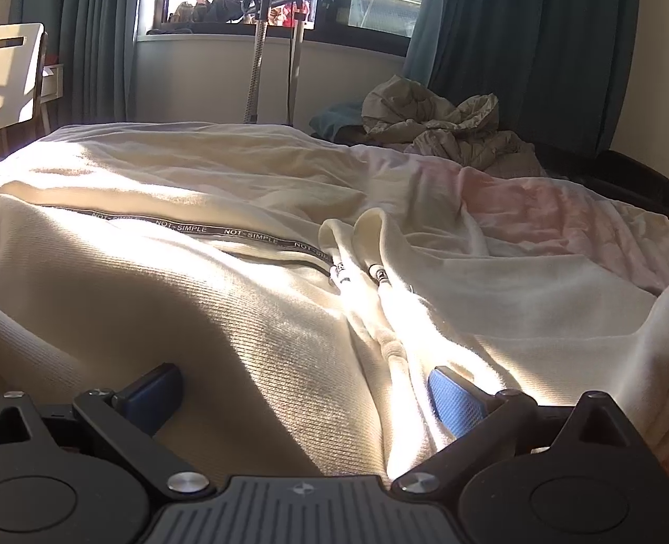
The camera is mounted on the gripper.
which nearer pixel (186,108) vs pixel (154,166): Pixel (154,166)
which nearer pixel (196,49) vs pixel (228,493): Pixel (228,493)
which nearer pixel (390,47) vs pixel (155,187): Pixel (155,187)
pixel (86,32) depth estimate: 1.23 m
